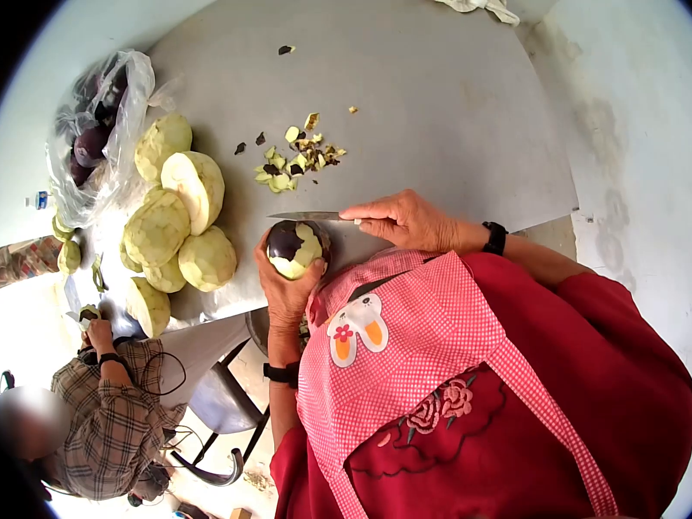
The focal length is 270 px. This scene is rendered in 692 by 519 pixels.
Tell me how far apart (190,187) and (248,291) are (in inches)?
8.62

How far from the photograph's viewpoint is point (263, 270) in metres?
0.365

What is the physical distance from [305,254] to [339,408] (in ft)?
0.661

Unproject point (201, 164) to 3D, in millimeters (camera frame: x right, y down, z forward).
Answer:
(-237, -153, 368)

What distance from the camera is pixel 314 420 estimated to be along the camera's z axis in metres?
0.219

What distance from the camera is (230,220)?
477 mm

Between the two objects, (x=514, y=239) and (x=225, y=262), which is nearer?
(x=514, y=239)

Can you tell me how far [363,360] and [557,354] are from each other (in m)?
0.159

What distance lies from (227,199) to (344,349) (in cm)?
38.6

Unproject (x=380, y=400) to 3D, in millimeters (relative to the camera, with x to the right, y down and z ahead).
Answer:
(25, 110, 185)

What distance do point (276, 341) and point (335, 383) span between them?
16.7cm

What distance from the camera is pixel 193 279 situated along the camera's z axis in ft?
1.351

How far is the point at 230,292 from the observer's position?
1.612 ft

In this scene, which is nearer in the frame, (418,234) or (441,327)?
(441,327)

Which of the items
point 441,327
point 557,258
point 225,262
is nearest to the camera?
point 441,327

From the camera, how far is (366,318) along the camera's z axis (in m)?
0.250

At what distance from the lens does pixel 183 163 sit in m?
0.356

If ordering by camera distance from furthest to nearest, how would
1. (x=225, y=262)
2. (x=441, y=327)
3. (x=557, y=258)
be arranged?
(x=225, y=262) → (x=557, y=258) → (x=441, y=327)

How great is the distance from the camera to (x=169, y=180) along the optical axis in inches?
15.14

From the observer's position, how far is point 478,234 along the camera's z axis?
297mm

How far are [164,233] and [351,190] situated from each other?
1.044 ft

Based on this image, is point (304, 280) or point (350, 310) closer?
point (350, 310)

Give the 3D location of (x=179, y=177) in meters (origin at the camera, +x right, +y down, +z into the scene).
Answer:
(-0.288, -0.140, 0.375)
